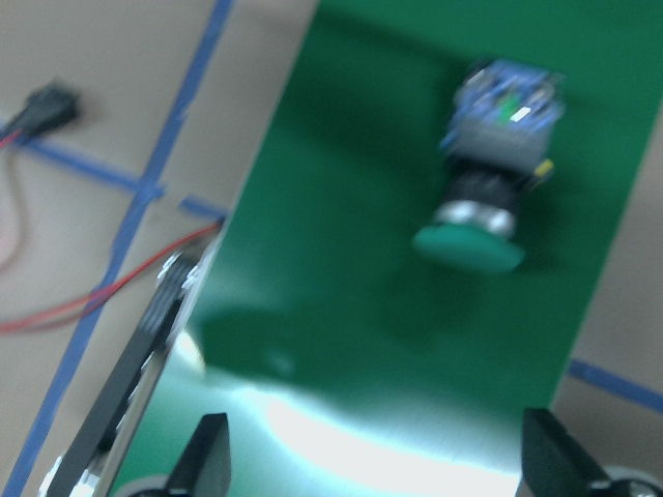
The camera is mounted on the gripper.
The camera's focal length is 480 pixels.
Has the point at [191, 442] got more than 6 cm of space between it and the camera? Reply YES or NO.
YES
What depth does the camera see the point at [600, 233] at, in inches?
~7.8 in
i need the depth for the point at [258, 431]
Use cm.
~19.9 cm
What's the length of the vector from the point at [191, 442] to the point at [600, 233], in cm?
~17.5 cm
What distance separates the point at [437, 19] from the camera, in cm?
~20.7 cm
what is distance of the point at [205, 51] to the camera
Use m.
~0.281 m
